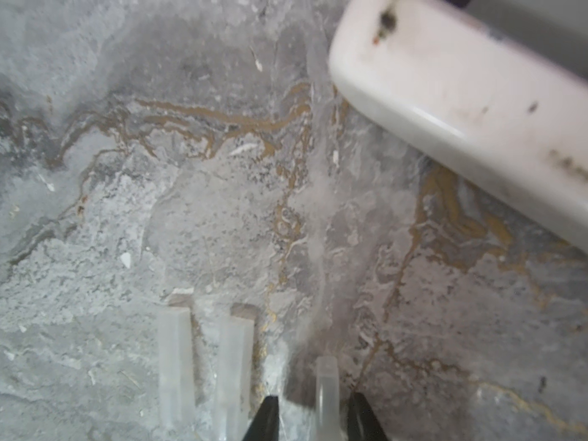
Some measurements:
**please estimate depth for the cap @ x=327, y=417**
Approximately 10 centimetres.

